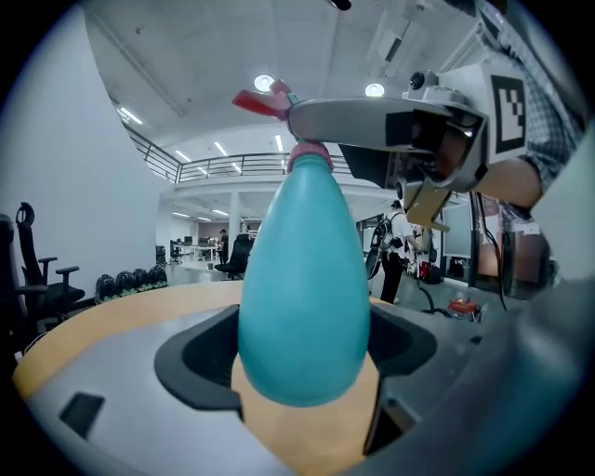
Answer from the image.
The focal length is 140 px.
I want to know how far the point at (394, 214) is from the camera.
About 1.34 m.
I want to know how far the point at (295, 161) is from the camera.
About 0.09 m.
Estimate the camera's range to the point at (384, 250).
About 1.35 m.
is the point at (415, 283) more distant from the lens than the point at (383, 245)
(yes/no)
Yes.
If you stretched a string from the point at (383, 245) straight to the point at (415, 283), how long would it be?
About 2.38 m.
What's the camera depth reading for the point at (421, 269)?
About 2.67 m.
